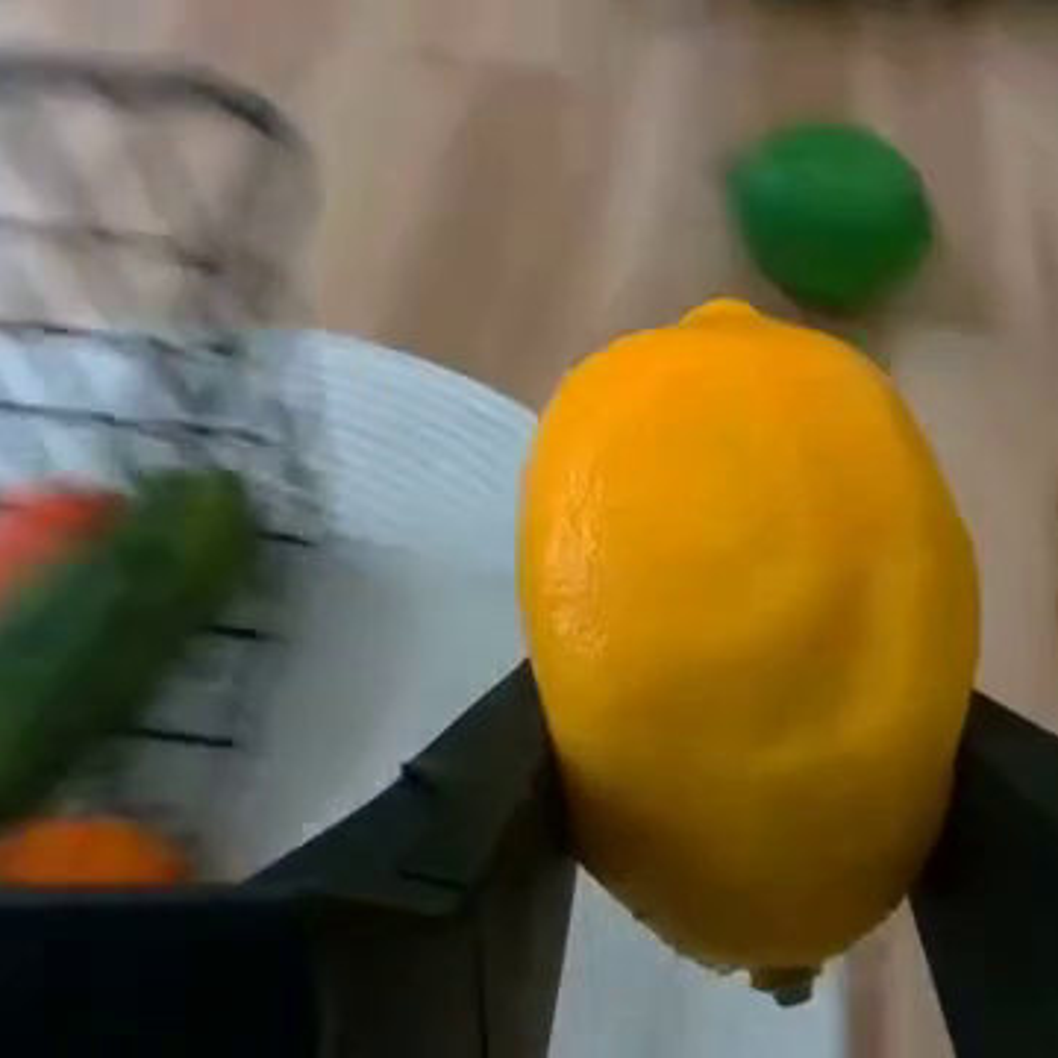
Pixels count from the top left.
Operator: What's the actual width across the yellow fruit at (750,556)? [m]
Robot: 0.04 m
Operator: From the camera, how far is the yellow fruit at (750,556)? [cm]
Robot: 8 cm
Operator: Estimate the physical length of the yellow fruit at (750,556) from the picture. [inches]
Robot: 2 in
